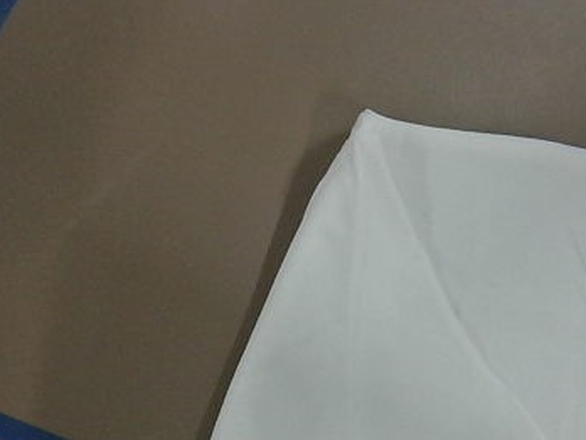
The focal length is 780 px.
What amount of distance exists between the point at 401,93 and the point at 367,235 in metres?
0.074

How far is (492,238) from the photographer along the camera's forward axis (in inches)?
14.54

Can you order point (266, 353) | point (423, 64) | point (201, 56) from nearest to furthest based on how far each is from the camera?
point (266, 353) < point (201, 56) < point (423, 64)

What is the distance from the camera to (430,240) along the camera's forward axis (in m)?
0.359

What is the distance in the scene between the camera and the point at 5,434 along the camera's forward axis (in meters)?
0.291

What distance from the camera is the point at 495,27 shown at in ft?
1.314

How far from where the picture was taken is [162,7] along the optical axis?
1.147ft

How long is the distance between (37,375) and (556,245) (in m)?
0.243

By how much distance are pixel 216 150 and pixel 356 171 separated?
6.4 centimetres

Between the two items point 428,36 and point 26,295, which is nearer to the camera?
point 26,295

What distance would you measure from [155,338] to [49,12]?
14.5 cm

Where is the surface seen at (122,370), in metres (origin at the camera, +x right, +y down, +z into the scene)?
(-0.068, 0.059, 0.308)

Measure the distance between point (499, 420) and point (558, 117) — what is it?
156 mm

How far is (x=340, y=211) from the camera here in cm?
34.9

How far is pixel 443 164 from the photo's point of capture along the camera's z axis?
37.1cm

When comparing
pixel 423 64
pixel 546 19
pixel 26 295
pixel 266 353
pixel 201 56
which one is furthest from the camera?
pixel 546 19

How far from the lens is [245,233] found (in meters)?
0.336

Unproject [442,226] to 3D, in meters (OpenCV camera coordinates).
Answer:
(0.069, 0.003, 0.363)

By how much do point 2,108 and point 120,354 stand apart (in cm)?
11.1

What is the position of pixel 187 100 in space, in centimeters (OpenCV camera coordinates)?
(-4.6, -5.2, 34.3)

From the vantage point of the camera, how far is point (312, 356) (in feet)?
1.084

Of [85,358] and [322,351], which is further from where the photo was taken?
[322,351]

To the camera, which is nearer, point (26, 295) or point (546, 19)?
point (26, 295)
